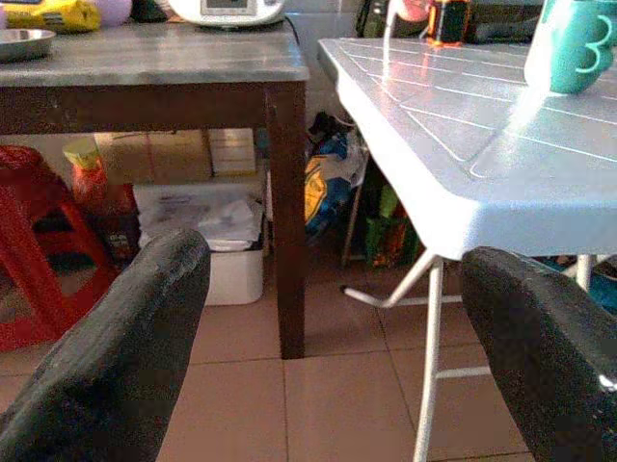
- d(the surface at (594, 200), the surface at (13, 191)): 96 centimeters
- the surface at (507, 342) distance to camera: 8 centimeters
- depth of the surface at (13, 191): 79 centimeters
